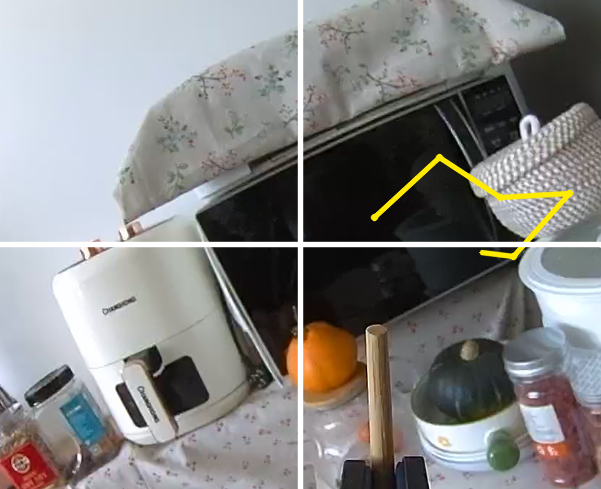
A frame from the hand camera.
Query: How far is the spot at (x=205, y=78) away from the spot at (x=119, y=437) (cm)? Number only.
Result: 54.4
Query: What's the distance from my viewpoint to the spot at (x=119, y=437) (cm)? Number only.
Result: 77.0
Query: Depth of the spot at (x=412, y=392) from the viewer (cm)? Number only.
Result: 57.1
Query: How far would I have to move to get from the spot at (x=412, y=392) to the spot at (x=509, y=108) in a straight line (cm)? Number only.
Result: 39.4
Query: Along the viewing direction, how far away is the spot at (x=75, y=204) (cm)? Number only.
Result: 93.7
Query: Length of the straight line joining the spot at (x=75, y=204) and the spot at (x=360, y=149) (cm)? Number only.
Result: 56.7
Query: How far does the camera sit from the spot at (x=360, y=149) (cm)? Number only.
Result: 65.8
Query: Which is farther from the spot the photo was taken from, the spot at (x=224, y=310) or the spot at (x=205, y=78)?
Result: spot at (x=224, y=310)
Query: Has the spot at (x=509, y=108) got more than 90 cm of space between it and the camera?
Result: No
